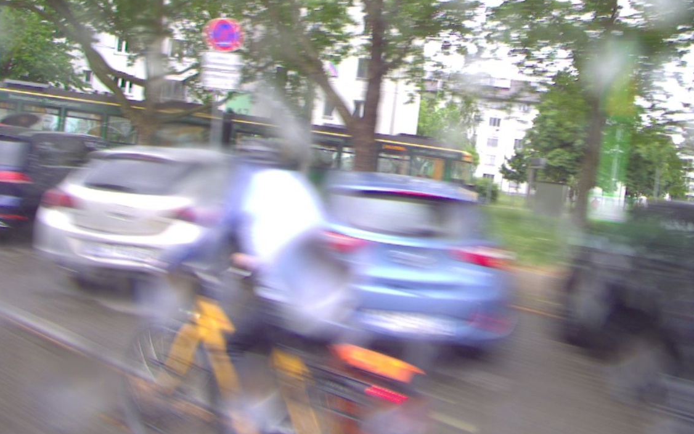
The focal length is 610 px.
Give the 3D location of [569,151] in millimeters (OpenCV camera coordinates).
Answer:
(15907, -4439, 41736)

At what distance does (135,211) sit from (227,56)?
20.5 ft

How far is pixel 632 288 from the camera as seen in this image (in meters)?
4.46

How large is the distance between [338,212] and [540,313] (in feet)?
17.2

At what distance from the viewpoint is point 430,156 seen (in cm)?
3013

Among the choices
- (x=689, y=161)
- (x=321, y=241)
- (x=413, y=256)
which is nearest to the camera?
(x=321, y=241)

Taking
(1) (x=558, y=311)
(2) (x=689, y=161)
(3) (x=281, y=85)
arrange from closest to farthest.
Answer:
1. (1) (x=558, y=311)
2. (2) (x=689, y=161)
3. (3) (x=281, y=85)

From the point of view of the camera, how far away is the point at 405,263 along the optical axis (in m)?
4.48

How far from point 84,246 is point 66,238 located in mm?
166

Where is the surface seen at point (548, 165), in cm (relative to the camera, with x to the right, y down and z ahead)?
(1400, -344, 4083)

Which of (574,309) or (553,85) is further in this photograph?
(553,85)

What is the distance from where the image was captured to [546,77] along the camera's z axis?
963 inches

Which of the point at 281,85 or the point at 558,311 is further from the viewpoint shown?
the point at 281,85

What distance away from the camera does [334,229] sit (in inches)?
101

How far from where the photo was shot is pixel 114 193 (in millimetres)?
5866

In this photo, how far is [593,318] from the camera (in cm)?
517

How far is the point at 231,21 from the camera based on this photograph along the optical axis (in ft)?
37.4

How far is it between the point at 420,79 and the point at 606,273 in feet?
72.0

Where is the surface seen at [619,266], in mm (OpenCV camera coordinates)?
(2192, 385, 4705)

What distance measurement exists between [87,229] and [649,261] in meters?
4.93

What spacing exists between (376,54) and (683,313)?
14.2 m

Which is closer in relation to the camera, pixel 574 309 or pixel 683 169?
pixel 574 309

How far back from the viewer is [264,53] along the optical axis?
23.1 m
